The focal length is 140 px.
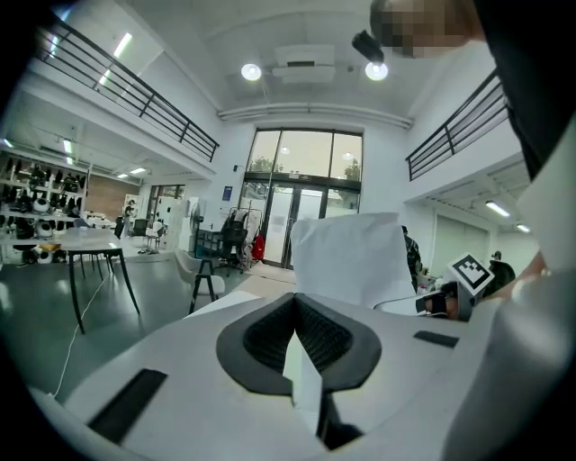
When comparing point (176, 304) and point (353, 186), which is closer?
point (176, 304)

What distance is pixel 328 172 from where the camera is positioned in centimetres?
366.7

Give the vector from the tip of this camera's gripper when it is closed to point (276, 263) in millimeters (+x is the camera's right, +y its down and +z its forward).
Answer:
(-418, 900, 3639)

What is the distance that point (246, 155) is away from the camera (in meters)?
3.87

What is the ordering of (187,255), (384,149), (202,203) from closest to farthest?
(187,255), (384,149), (202,203)

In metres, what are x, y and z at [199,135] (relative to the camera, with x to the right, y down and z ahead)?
(-2.734, -2.800, 3.113)

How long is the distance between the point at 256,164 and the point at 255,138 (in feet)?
3.51

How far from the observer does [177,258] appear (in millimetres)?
1011

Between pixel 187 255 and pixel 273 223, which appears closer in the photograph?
pixel 187 255

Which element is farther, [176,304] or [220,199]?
[220,199]

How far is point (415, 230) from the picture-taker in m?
2.89

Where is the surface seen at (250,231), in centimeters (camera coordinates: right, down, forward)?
(-105.3, 6.0, 343.7)

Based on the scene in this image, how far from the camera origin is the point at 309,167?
378.4 cm

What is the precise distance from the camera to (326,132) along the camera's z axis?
12.434 ft

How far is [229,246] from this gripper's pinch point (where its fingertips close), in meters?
2.74

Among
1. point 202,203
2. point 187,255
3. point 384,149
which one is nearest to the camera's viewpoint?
point 187,255

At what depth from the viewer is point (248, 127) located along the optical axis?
3.87 m

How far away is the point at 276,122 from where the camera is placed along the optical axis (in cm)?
376.2

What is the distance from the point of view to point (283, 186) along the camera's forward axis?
385.2 centimetres

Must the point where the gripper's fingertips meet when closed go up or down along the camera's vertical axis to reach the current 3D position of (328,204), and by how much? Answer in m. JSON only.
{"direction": "up", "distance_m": 0.731}

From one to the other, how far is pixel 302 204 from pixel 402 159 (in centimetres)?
325.6

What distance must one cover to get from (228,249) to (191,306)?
5.169 feet

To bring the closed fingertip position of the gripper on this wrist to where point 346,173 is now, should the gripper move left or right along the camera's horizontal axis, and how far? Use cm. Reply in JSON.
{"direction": "right", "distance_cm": 158.8}

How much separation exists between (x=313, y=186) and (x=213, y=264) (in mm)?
3311

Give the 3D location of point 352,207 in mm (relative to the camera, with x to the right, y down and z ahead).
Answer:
(1668, -603, 3522)

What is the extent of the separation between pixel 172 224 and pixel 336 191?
5.29 metres

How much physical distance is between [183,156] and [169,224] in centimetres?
242.5
